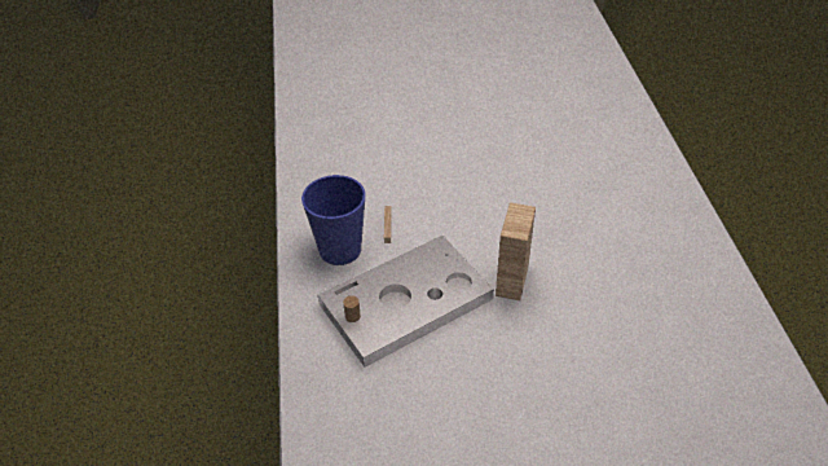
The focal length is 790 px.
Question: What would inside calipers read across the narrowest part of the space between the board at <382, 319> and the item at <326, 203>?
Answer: About 4cm

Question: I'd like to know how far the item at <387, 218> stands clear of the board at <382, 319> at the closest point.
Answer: About 4cm

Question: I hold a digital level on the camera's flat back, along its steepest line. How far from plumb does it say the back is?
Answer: About 45 deg

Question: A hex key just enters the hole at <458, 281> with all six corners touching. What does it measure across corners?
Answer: About 3cm

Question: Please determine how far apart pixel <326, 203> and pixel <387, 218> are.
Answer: About 9cm

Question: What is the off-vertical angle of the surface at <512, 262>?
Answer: About 0 deg

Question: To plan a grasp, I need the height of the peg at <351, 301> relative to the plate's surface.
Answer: About 3cm

